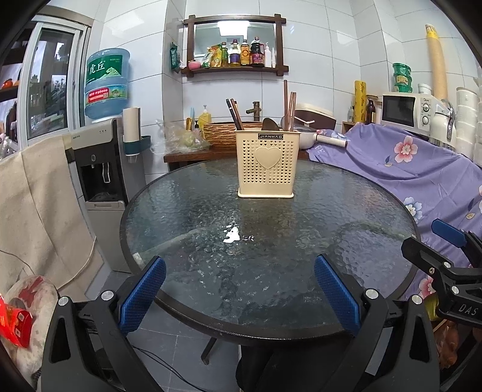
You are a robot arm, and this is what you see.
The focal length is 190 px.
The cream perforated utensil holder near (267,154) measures 0.130 meters across.
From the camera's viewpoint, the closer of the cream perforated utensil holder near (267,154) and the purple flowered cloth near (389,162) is the cream perforated utensil holder.
